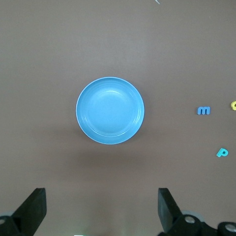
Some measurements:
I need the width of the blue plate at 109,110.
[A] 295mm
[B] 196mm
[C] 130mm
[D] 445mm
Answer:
[B]
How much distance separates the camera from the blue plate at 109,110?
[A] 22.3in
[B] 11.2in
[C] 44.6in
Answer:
[A]
